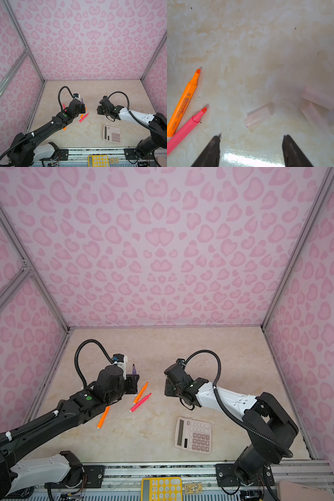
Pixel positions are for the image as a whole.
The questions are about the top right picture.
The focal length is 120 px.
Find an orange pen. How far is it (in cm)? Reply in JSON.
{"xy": [181, 103], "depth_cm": 20.0}
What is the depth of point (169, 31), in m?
0.25
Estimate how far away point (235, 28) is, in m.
0.20
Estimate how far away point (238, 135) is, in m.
0.18
